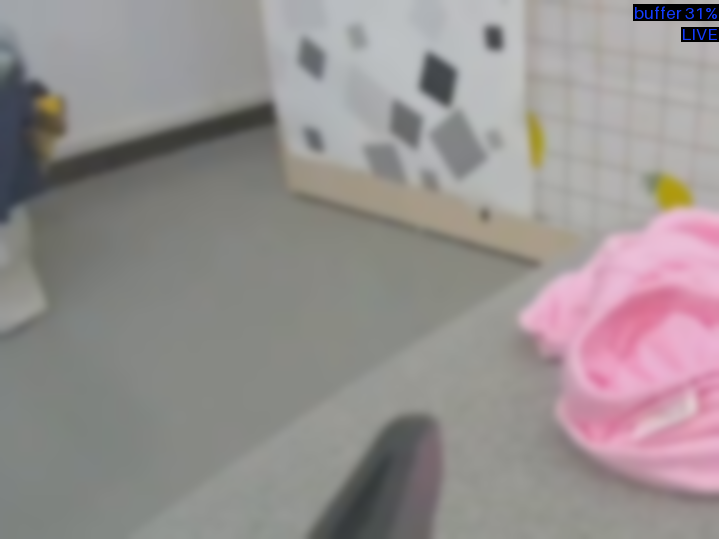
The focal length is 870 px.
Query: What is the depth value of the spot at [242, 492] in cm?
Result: 37.0 centimetres
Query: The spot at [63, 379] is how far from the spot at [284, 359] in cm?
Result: 28.3 centimetres
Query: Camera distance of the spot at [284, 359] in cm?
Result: 118.4 centimetres
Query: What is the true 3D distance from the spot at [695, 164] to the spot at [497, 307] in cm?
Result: 69.9 centimetres
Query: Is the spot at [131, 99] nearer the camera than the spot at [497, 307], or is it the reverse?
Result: the spot at [497, 307]
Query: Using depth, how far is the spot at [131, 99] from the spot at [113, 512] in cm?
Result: 113.4 centimetres
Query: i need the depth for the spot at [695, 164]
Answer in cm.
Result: 106.6 centimetres
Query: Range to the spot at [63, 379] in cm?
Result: 122.2 centimetres
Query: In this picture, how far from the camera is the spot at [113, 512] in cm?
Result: 95.5 centimetres
